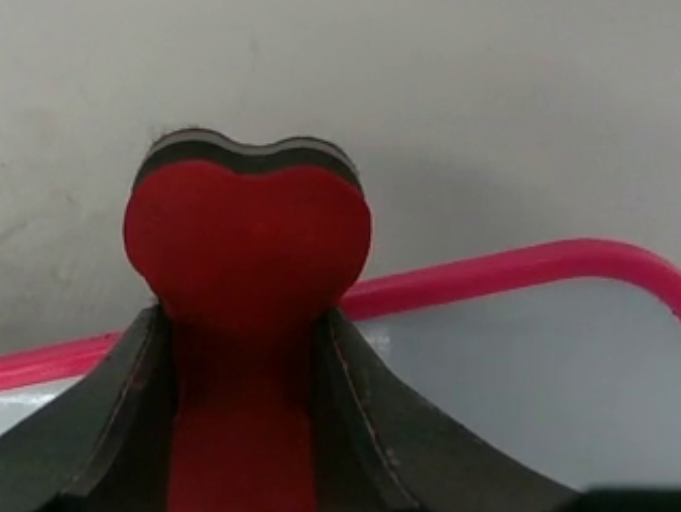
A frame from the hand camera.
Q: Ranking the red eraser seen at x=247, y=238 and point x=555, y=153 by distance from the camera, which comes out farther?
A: point x=555, y=153
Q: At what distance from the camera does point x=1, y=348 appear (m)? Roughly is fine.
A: 0.36
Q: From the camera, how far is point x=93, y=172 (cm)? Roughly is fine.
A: 36
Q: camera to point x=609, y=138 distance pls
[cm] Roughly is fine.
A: 33
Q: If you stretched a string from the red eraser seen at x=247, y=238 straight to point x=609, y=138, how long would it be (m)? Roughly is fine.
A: 0.23
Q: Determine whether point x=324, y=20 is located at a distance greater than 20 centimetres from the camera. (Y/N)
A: Y
